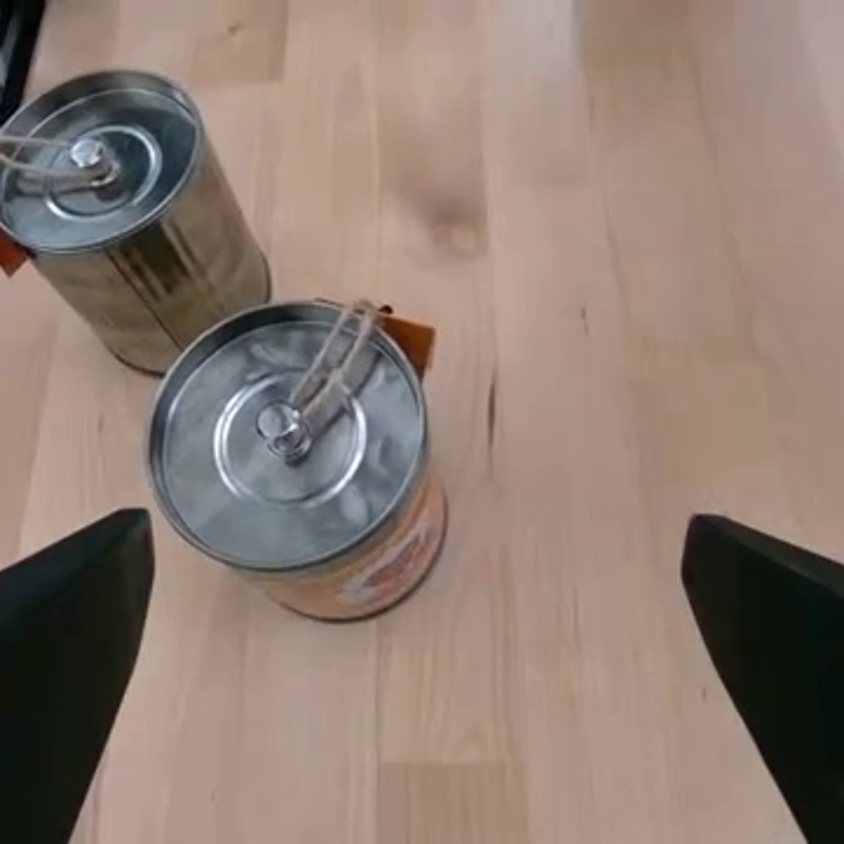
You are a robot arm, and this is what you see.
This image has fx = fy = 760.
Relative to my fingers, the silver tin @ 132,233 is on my left.
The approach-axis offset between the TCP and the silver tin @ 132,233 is 6 in.
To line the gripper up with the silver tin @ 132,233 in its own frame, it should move 3 in left and 1 in up.
